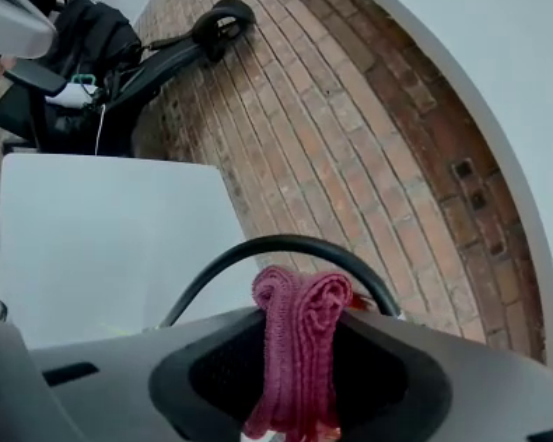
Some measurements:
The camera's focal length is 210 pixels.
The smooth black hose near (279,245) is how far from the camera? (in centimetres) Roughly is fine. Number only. 16
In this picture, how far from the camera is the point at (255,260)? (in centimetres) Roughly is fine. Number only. 69
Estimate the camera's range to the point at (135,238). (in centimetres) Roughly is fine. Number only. 44
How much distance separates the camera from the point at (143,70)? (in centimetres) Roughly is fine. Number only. 63
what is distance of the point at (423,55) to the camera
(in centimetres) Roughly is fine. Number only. 35
